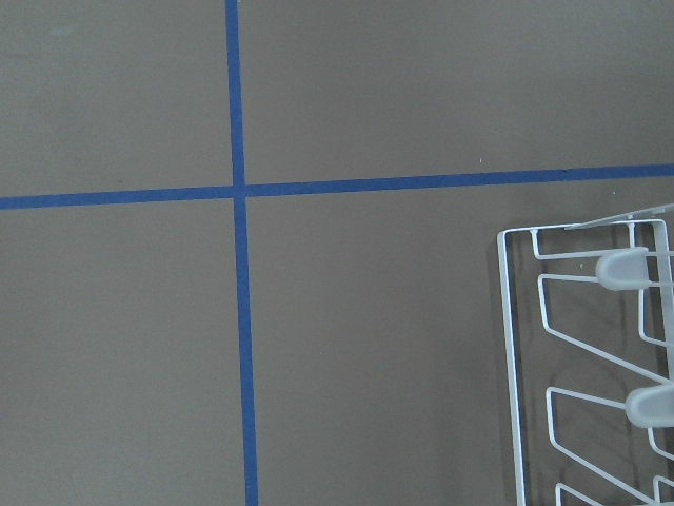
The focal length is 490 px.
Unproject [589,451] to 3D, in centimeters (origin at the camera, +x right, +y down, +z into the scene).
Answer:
(20.2, 15.7, 39.0)

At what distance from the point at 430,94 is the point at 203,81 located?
189 mm

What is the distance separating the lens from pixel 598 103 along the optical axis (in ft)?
1.328

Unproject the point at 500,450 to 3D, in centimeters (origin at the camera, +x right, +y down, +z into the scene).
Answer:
(13.1, 15.6, 39.0)

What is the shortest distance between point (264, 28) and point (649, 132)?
0.331 m

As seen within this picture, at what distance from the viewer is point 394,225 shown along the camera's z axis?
0.401 meters

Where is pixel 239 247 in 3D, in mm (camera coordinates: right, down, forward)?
(-80, -6, 402)

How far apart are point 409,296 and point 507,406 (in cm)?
11.7

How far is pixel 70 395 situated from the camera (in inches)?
15.61

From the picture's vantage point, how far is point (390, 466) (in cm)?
39.0

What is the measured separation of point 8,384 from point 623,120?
55.1 centimetres

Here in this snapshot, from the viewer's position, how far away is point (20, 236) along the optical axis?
404 millimetres

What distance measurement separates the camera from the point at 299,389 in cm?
39.5

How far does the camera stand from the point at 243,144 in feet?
1.330

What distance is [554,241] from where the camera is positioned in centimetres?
39.9

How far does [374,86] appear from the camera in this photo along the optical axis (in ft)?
1.335

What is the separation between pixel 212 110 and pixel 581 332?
353 millimetres

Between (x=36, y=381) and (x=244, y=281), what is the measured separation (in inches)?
7.41
